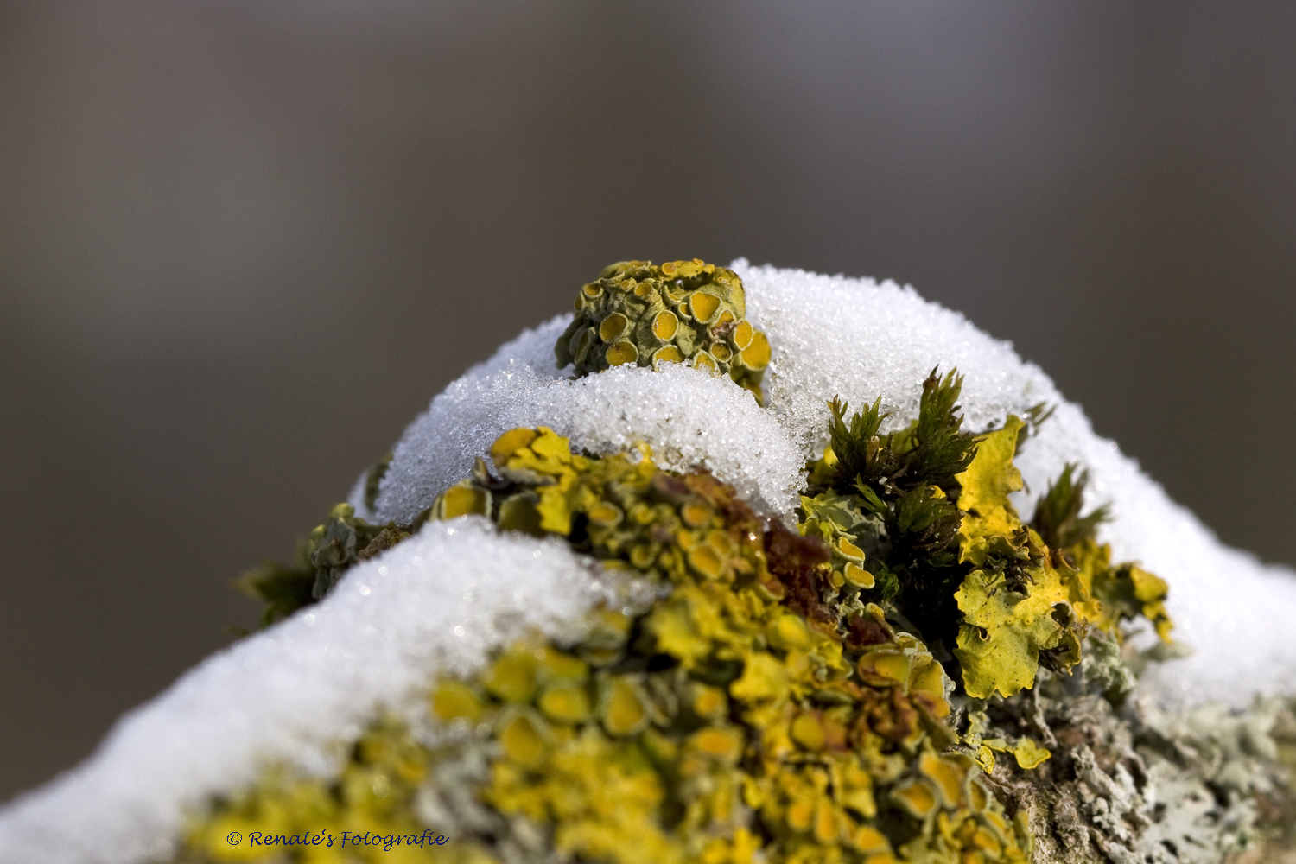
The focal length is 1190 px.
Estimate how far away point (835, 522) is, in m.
0.071
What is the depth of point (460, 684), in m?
0.055
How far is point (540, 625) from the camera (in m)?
0.057
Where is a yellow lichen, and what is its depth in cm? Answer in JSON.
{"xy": [666, 321], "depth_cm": 7.3}
